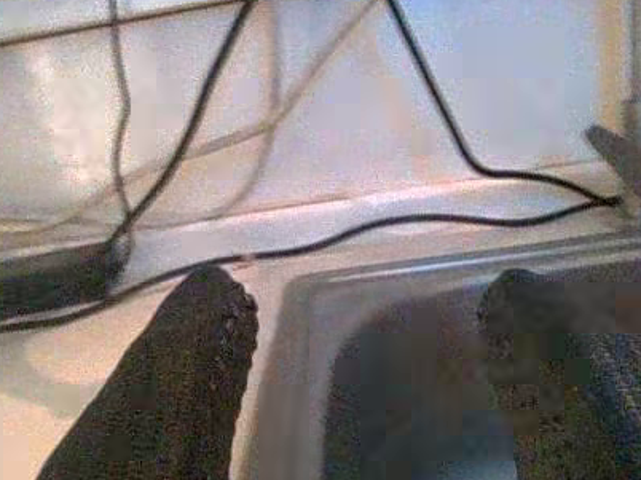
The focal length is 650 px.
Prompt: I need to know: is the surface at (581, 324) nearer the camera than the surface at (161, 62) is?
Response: yep

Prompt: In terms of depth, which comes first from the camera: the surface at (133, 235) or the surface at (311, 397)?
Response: surface at (311, 397)

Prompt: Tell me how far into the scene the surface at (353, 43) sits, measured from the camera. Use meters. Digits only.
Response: 0.479

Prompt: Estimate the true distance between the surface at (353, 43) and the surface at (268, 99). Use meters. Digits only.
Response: 0.074

